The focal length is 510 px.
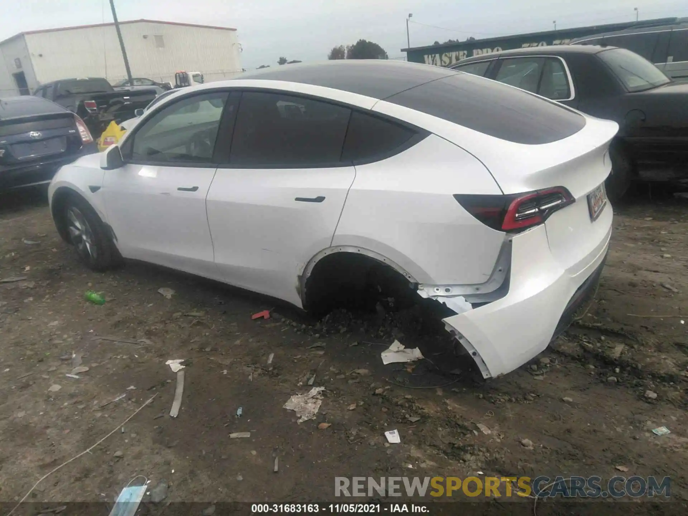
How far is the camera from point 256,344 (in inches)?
133

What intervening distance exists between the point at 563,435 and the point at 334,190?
163 cm

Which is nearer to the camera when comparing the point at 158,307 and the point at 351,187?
the point at 351,187

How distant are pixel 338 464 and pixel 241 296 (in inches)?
76.1

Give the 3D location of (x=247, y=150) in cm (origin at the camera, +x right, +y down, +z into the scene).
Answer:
(-61, -68, 322)

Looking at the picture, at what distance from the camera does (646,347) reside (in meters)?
2.92

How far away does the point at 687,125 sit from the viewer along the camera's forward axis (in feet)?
15.3

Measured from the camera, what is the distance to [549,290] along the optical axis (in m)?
2.37

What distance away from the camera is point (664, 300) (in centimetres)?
339

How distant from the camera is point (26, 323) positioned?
3.95 metres

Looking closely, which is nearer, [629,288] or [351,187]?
[351,187]

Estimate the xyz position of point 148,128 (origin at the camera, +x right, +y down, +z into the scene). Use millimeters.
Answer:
(-1474, -980, 3852)

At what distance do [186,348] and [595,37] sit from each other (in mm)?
8346

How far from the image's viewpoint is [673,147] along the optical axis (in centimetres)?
477

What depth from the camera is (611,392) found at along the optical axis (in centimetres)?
262

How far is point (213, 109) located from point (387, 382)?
214cm

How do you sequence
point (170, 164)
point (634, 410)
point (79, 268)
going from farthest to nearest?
point (79, 268), point (170, 164), point (634, 410)

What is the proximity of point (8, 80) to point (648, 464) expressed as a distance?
53.0 metres

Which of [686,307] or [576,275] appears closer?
[576,275]

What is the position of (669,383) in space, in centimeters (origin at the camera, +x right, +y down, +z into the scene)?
(168, 65, 264)

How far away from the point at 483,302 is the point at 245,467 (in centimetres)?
134

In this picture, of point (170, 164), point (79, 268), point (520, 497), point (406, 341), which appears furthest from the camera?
point (79, 268)

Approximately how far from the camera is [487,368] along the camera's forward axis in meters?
2.42
